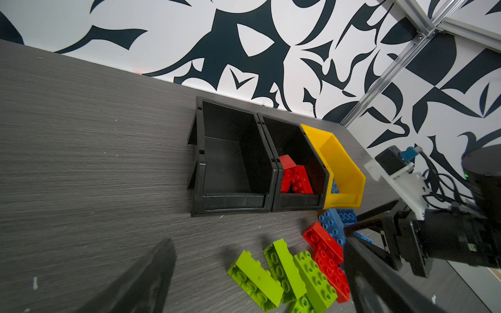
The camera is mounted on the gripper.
Q1. Suppose the blue brick at <329, 220> stays put and the gripper edges right from the camera's view. Does the gap between them shrink?
A1. Yes

Q2. Pushing the blue brick at <329, 220> leftward: does that bring it nearer the image centre?
A2. Yes

